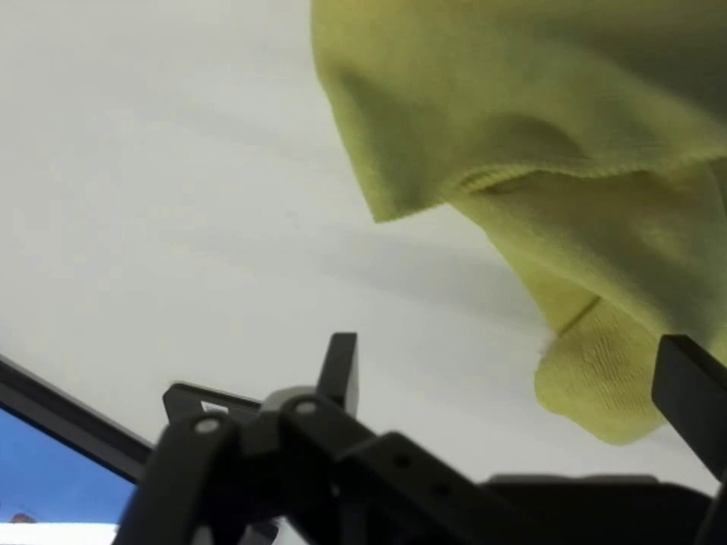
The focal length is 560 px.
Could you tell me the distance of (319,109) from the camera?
0.23 m

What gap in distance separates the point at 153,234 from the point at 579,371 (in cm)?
22.7

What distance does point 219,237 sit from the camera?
29.1cm

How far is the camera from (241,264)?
296mm

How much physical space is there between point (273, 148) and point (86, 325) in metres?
0.21

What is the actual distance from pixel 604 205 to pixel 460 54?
0.216 feet

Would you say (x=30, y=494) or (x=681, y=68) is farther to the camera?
(x=30, y=494)

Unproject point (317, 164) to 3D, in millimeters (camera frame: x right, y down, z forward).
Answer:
(-20, -48, 248)

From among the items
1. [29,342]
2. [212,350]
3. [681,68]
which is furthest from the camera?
[29,342]

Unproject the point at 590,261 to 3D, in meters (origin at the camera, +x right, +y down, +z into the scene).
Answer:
(0.071, -0.003, 0.169)

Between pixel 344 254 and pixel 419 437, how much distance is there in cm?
12.8

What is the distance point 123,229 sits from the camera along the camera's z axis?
12.38 inches

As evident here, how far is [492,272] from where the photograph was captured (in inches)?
9.82

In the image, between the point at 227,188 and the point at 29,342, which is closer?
the point at 227,188

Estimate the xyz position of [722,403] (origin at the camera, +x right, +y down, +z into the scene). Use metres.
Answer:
(0.082, 0.030, 0.122)

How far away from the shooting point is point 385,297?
0.28 m

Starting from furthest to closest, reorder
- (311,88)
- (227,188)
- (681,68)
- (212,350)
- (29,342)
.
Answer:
1. (29,342)
2. (212,350)
3. (227,188)
4. (311,88)
5. (681,68)

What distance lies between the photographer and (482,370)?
0.28 metres

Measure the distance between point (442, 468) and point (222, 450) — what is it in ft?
0.13

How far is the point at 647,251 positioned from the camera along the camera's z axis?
16.8cm

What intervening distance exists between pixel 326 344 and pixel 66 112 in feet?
0.56

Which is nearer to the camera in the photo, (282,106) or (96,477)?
(282,106)

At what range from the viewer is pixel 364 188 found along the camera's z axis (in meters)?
0.17
